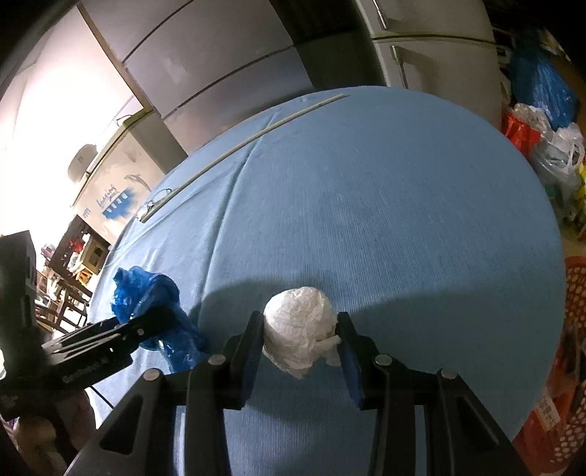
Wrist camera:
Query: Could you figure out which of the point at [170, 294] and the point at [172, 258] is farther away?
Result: point at [172, 258]
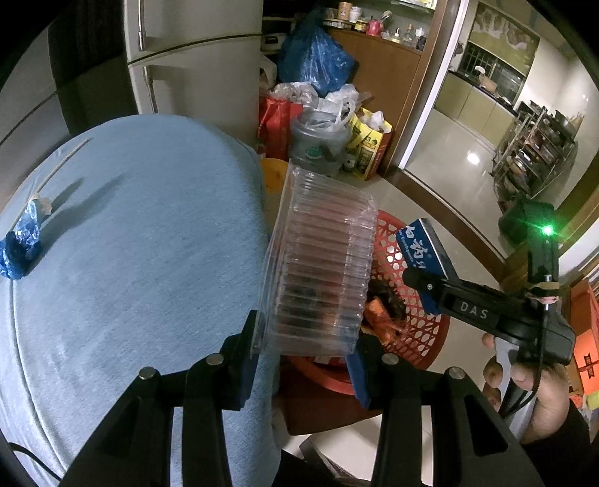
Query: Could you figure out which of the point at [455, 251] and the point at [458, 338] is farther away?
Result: point at [455, 251]
